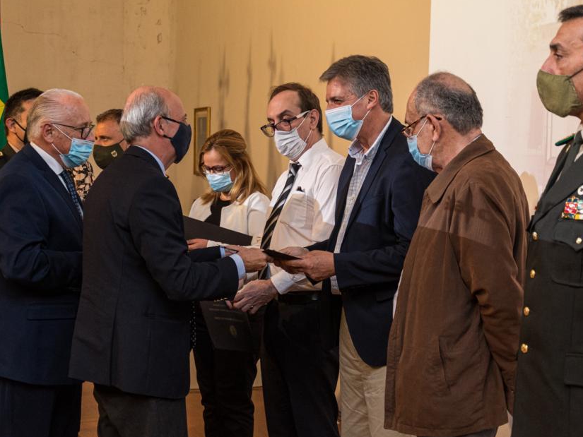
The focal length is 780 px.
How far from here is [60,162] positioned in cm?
293

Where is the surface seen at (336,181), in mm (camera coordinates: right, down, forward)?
(186, -154, 3217)

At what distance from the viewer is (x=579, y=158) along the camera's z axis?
1.72 meters

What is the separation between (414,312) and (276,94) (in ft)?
5.25

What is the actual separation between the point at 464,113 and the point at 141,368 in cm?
124

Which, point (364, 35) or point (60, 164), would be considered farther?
point (364, 35)

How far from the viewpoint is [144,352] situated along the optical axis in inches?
94.7

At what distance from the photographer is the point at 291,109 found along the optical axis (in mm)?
3385

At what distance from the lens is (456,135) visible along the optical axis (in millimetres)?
2281

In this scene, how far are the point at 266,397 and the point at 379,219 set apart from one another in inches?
39.8

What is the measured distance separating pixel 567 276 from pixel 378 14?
2834mm

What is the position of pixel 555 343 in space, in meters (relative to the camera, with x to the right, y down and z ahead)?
(0.57, 0.27, 1.69)

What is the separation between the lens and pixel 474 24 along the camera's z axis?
3056 millimetres

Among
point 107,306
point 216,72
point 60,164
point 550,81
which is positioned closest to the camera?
point 550,81

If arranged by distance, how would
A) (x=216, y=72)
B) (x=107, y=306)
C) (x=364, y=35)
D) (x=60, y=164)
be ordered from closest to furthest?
(x=107, y=306) → (x=60, y=164) → (x=364, y=35) → (x=216, y=72)

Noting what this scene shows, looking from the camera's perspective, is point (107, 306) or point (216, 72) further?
point (216, 72)

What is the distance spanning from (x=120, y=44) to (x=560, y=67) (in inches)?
266

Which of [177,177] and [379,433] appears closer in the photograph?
[379,433]

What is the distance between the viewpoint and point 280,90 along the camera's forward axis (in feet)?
11.3

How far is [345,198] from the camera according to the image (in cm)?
290

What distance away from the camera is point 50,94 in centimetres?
298

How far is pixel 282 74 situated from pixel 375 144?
2806mm

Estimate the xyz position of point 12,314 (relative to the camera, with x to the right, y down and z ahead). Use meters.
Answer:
(-0.97, 0.33, 2.71)
